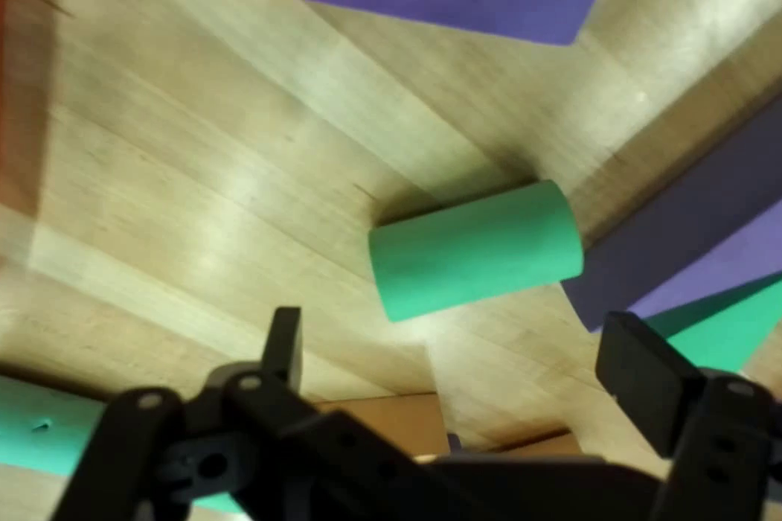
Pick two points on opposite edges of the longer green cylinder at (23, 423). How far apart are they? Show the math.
True span: about 3.8 cm
Opposite edges: (13, 464), (34, 385)
Span in the image = sqrt((34 - 13)^2 + (464 - 385)^2) = 82 px
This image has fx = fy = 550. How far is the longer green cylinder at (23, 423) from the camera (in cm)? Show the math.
Distance from the camera = focal length * true span / span in the image = 550 * 3.8 / 82 = 25.5 cm
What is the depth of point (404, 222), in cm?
21.1
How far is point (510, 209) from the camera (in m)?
0.197
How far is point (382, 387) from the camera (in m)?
0.305
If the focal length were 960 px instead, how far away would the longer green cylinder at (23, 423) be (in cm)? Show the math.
Distance from the camera = focal length * true span / span in the image = 960 * 3.8 / 82 = 44.5 cm
